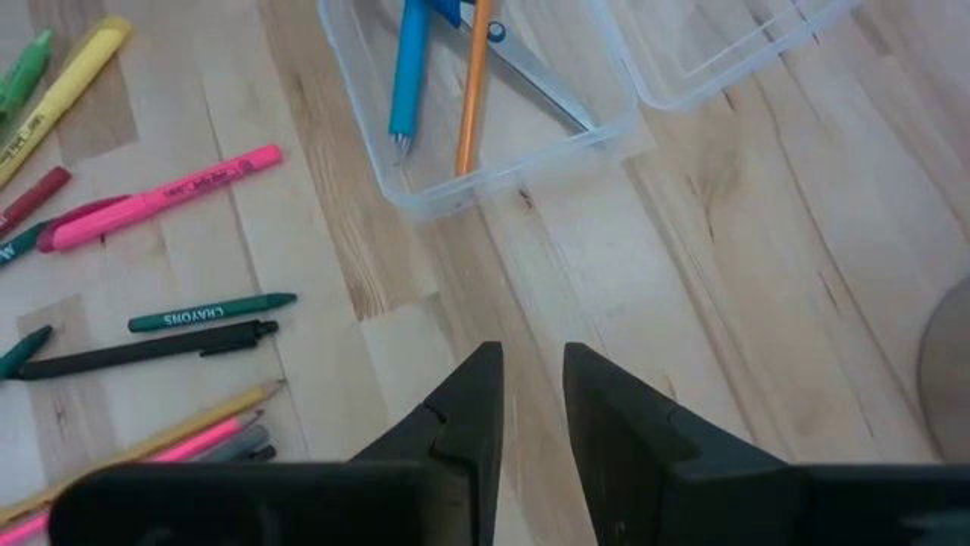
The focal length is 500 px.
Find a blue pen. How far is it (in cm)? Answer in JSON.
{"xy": [413, 46], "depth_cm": 26.1}
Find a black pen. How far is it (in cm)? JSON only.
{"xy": [231, 338], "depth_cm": 24.7}
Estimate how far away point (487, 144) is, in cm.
26.2
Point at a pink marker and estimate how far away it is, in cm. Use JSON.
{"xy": [143, 205], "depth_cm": 26.3}
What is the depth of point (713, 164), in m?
0.251
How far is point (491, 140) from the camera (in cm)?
26.3
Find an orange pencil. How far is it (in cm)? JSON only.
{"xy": [473, 88], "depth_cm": 26.0}
